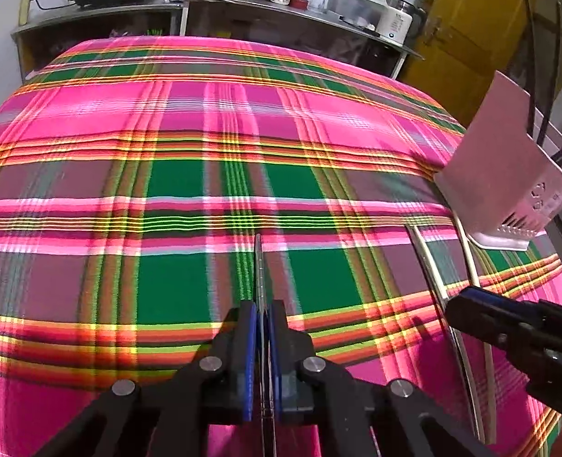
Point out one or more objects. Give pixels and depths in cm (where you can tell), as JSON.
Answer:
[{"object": "metal chopstick", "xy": [258, 268], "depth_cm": 14.3}, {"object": "pink basket", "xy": [505, 171]}]

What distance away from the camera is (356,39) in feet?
4.207

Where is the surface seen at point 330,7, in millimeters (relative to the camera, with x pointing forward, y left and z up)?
(1193, -294, 1229)

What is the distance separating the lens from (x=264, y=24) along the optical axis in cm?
116.9

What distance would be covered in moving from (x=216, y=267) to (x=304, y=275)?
0.154 ft

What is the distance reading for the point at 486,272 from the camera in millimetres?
196

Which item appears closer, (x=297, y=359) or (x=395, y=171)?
(x=297, y=359)

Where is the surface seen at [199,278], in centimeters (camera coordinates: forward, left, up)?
(13.1, 4.0, -2.4)

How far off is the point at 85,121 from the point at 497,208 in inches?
14.16

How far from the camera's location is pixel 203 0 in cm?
77.0

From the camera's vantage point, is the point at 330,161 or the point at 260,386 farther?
the point at 330,161

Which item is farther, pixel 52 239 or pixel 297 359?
pixel 52 239

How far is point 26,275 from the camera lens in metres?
0.099

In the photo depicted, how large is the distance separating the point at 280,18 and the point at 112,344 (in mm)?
1560

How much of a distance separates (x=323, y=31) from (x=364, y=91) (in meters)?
1.232

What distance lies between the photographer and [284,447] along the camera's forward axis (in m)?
0.092

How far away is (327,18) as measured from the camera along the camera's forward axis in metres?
1.026

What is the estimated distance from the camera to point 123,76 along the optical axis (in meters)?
0.245
